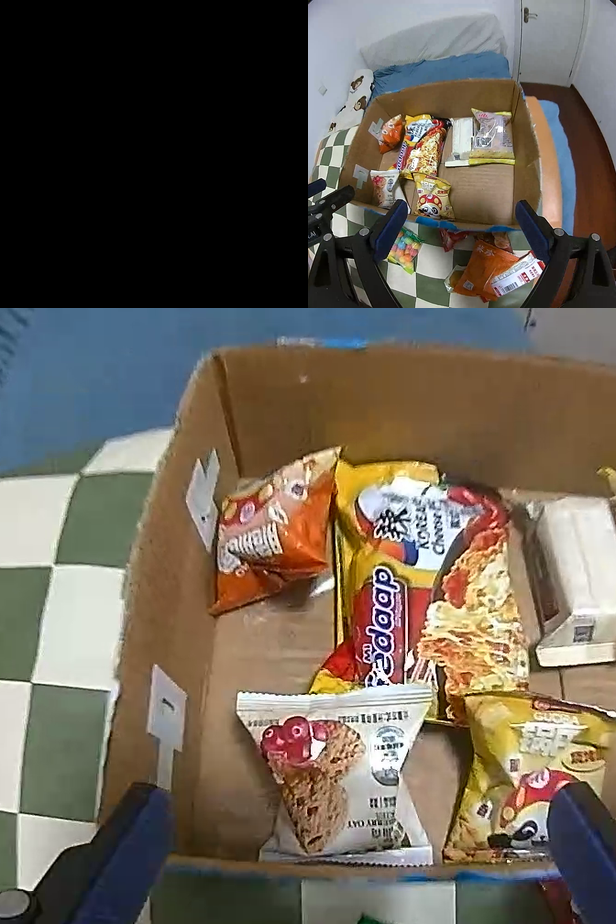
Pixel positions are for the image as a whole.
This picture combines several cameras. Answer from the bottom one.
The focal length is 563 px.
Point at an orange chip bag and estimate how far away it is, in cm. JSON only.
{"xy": [269, 544], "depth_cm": 26.7}
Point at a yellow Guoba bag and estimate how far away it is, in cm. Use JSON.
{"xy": [529, 773], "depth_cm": 24.7}
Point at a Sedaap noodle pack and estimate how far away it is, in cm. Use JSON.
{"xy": [416, 588], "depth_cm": 27.7}
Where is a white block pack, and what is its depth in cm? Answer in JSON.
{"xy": [581, 581], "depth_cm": 29.4}
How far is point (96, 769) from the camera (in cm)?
26.6
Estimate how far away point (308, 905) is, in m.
0.25
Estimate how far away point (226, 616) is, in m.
0.31
